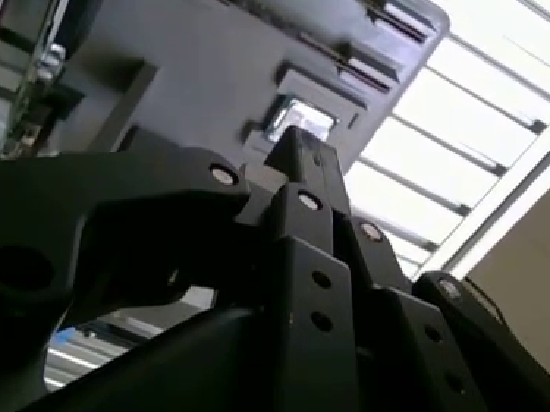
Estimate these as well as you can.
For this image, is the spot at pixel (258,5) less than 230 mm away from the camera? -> No
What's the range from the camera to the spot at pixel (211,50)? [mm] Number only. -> 352
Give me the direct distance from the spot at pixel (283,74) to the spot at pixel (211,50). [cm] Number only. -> 4.7
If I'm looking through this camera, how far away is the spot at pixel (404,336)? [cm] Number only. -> 8.8
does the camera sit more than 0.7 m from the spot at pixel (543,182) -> No
